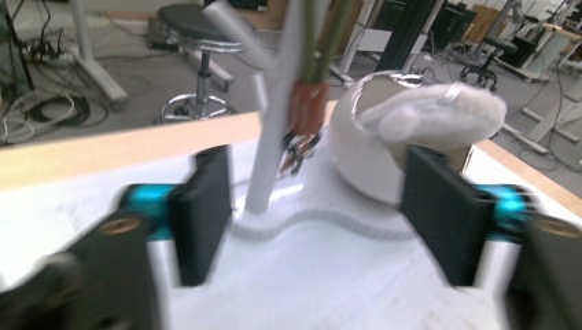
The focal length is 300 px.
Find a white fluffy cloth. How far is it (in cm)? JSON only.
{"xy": [439, 117], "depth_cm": 21.7}
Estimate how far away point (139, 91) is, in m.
1.427
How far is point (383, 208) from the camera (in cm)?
29.4
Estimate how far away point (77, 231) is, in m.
0.210
